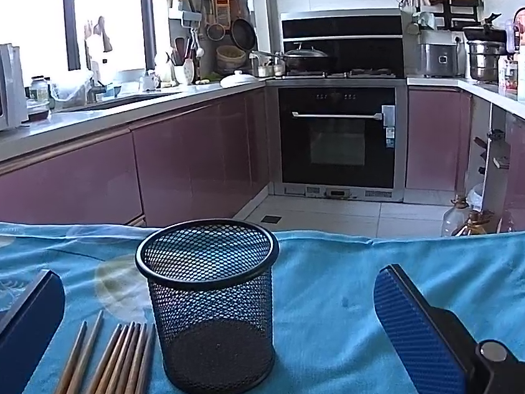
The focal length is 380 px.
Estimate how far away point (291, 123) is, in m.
2.400
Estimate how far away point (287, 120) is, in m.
2.402
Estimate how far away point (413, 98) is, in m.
2.009
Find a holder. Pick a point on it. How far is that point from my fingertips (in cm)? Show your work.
Where the fingertips would meet: at (220, 272), depth ≈ 12.9 cm
Holder: at (208, 309), depth ≈ 20.2 cm
Forward = object depth - fingertip depth = 20.2 - 12.9 = 7.3 cm
Right of the fingertips ≈ -0.6 cm
Down from the fingertips ≈ 4.2 cm
Distance = √(forward² + right² + down²) = √(7.3² + (-0.6)² + 4.2²) = 8.4 cm
